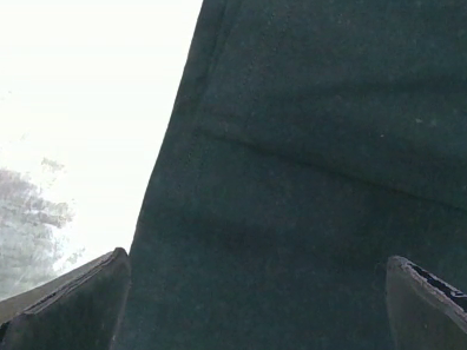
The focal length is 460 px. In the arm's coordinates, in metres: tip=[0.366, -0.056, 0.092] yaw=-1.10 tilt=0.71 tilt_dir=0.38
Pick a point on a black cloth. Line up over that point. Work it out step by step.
Black cloth: at (426, 94)
Spot straight below the gripper: (250, 218)
Offset right in the image ≈ 0.082 m
Offset up in the image ≈ 0.060 m
Image right, in the arm's axes = (cos(yaw), sin(yaw)) = (cos(-1.10), sin(-1.10)) = (0.454, -0.891)
Image up, in the arm's axes = (-sin(yaw), cos(yaw)) = (0.891, 0.454)
Move = offset right · image right + offset up · image up = 0.082 · (0.454, -0.891) + 0.060 · (0.891, 0.454) = (0.091, -0.046) m
New position = tip + move = (0.366, -0.056) + (0.091, -0.046) = (0.457, -0.102) m
Distance to move = √(0.091² + (-0.046)²) = 0.102 m
Already lined up (within 0.02 m)? 0.102 ≥ 0.02, so no
